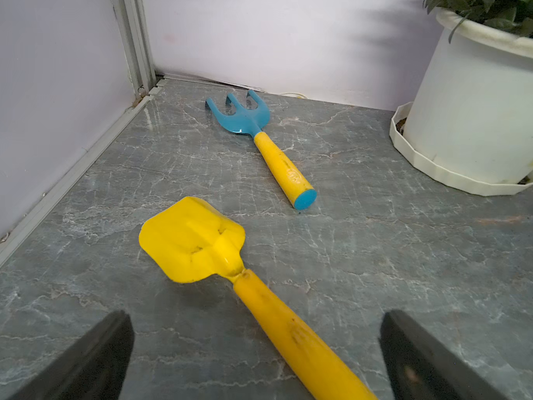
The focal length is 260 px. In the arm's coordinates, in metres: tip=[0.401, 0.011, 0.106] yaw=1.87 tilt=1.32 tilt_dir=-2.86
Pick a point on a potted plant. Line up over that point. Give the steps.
Potted plant: pixel (524, 71)
Spot straight below the gripper: (242, 391)
Error right in the image ≈ 0.214 m
Error up in the image ≈ 0.167 m
Image right, in the arm's axes = (cos(yaw), sin(yaw)) = (cos(1.87), sin(1.87)) = (-0.295, 0.956)
Image up, in the arm's axes = (-sin(yaw), cos(yaw)) = (-0.956, -0.295)
Move = error right · image right + error up · image up = 0.214 · (-0.295, 0.956) + 0.167 · (-0.956, -0.295) = (-0.223, 0.155) m
Target = tip + move = (0.401, 0.011) + (-0.223, 0.155) = (0.178, 0.166) m
Distance to move = √((-0.223)² + 0.155²) = 0.272 m
Lined up before the move (within 0.02 m)? 0.272 ≥ 0.02, so no
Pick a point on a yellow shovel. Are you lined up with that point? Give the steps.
Yellow shovel: pixel (192, 241)
Spot straight below the gripper: (242, 391)
Error right in the image ≈ -0.041 m
Error up in the image ≈ 0.081 m
Image right, in the arm's axes = (cos(yaw), sin(yaw)) = (cos(1.87), sin(1.87)) = (-0.295, 0.956)
Image up, in the arm's axes = (-sin(yaw), cos(yaw)) = (-0.956, -0.295)
Move = error right · image right + error up · image up = -0.041 · (-0.295, 0.956) + 0.081 · (-0.956, -0.295) = (-0.065, -0.063) m
Target = tip + move = (0.401, 0.011) + (-0.065, -0.063) = (0.336, -0.052) m
Distance to move = √((-0.065)² + (-0.063)²) = 0.091 m
Lined up (within 0.02 m)? 0.091 ≥ 0.02, so no
